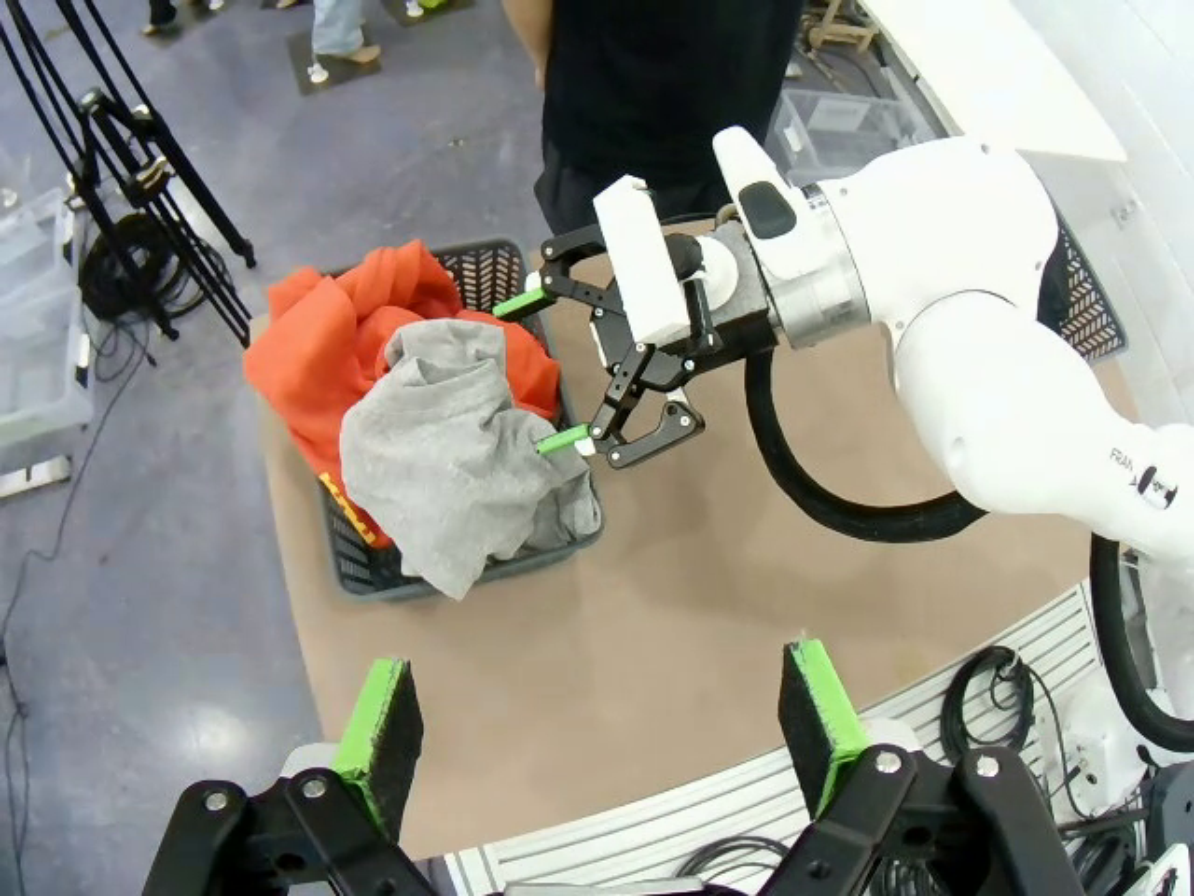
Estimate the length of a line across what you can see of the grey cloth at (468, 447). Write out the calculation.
Physical size: about 13.7 cm
Opposite edges: (368, 512), (527, 410)
Apparent size = sqrt((527 - 368)^2 + (512 - 410)^2) = 189 px
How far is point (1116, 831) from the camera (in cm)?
72.1
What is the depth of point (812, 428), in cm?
72.6
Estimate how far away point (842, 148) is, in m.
2.05
